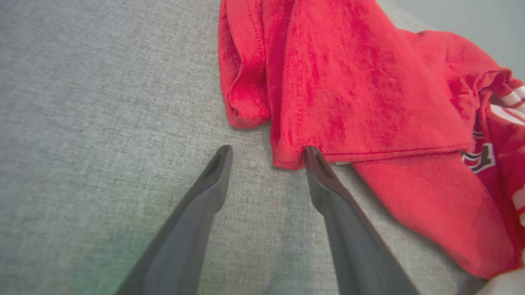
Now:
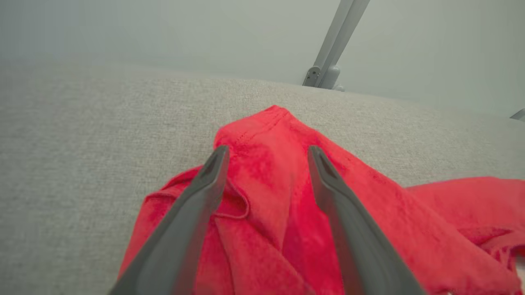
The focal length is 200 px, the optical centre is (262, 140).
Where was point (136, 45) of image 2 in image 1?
out of view
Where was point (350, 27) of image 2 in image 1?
out of view
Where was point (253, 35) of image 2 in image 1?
out of view
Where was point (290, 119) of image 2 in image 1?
out of view
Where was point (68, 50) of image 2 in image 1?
out of view
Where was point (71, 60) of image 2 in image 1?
out of view
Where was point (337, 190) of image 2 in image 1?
on the gripper
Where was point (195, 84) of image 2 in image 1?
out of view
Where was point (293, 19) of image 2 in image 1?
out of view
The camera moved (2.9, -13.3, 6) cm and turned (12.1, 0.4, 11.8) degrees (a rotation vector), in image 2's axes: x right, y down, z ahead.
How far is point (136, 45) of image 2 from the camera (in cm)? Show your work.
Same point in image 1: out of view, so can't triangulate
Depth by eye: about 46.9 cm
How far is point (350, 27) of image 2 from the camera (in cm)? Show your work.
Same point in image 1: out of view, so can't triangulate
Depth by eye: about 48.7 cm
